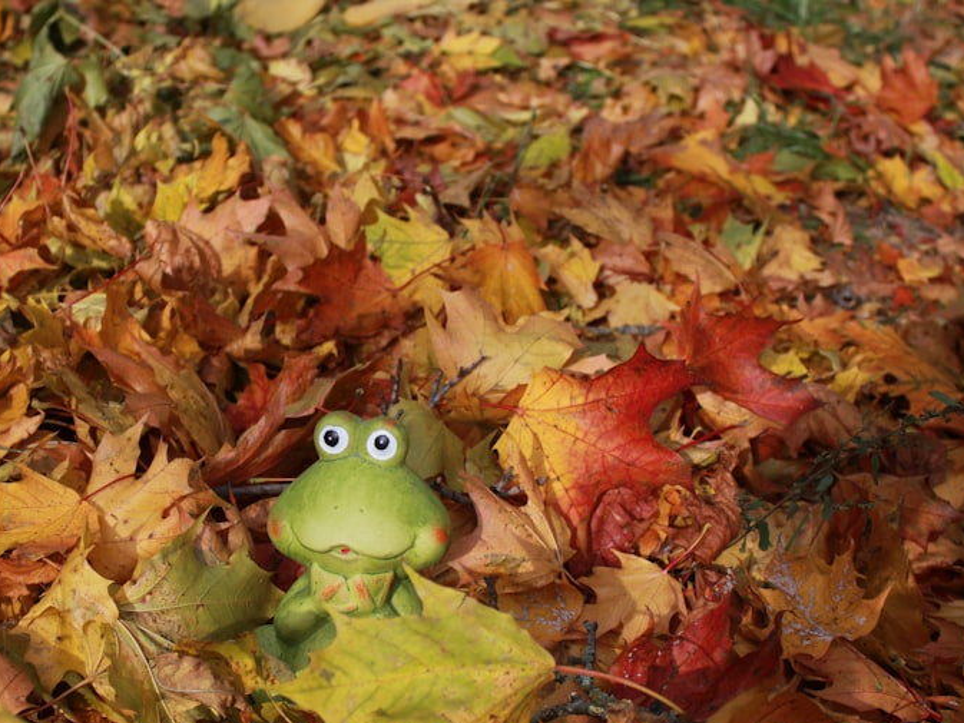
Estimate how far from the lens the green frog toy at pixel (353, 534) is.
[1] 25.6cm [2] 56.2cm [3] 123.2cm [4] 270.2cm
2
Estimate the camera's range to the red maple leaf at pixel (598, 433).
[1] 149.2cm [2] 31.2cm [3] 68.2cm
3
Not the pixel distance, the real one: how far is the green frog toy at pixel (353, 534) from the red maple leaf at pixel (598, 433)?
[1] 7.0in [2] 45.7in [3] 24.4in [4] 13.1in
1
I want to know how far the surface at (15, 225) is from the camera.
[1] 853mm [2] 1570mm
1
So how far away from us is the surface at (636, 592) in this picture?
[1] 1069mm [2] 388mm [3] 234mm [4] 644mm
4
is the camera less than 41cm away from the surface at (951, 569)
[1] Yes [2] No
2
